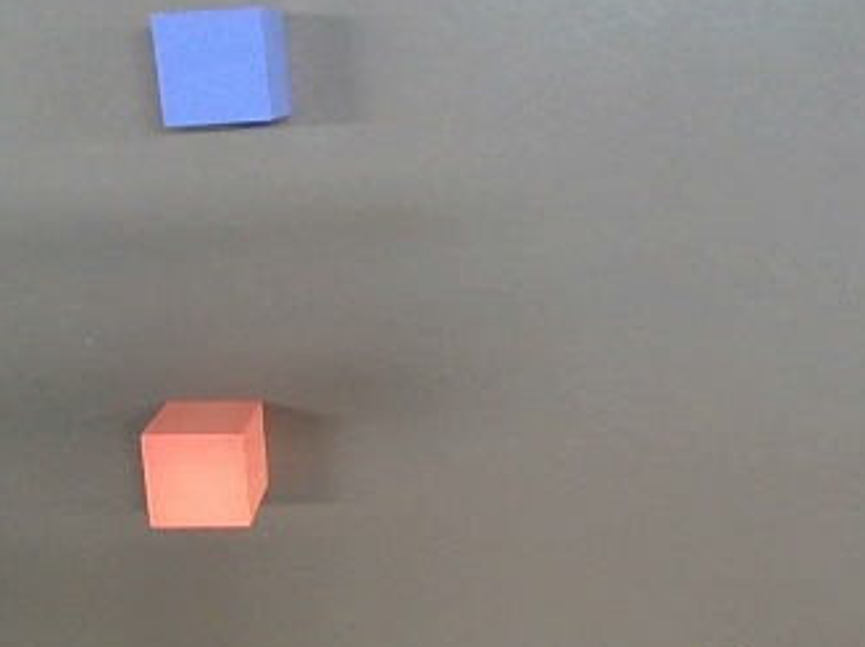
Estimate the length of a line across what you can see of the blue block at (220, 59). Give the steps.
Actual span ≈ 5.9 cm
Endpoints: (216, 11), (226, 124)
Span in the image = √((226 − 216)² + (124 − 11)²) = 113 px
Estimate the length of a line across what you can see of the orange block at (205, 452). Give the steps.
Actual span ≈ 7.6 cm
Endpoints: (205, 403), (205, 527)
Span in the image = 527 − 403 = 124 px
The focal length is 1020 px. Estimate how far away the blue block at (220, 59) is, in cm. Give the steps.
Depth = focal length × actual span ÷ span in the image = 1020 × 5.9 ÷ 113 = 53.3 cm
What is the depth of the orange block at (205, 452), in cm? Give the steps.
Depth = focal length × actual span ÷ span in the image = 1020 × 7.6 ÷ 124 = 62.5 cm
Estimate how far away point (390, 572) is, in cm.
68.4
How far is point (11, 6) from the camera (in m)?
0.59
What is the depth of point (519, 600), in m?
0.69
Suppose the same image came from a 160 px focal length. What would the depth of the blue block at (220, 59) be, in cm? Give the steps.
Depth = focal length × actual span ÷ span in the image = 160 × 5.9 ÷ 113 = 8.4 cm
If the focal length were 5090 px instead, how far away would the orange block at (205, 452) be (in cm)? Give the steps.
Depth = focal length × actual span ÷ span in the image = 5090 × 7.6 ÷ 124 = 312.0 cm
